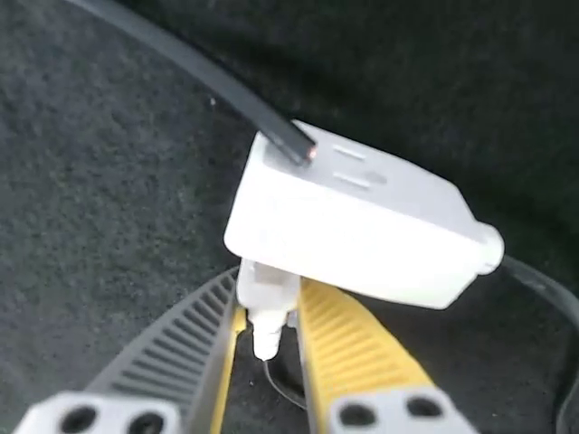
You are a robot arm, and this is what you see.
Which is the more faraway one, the white outlet block at (363, 226) or the small white plug at (263, 293)?
The small white plug

Between the small white plug at (263, 293) and the white outlet block at (363, 226), how far is it? (Unit: centimetres)
3.9 centimeters

Of pixel (142, 64) and pixel (106, 411), is the latter farther from the camera? Yes or no?
No

depth of pixel (511, 155)
(Unit: centimetres)
10.3 centimeters

Depth comparison between pixel (555, 319) and pixel (336, 162): which is farther?
Pixel (555, 319)

I want to know how far pixel (355, 374) is from the camera. (Unit: centimetres)
8.4 centimeters

Please tell me the depth of pixel (562, 192) as seen from the camera. (Unit: centimetres)
10.7 centimeters

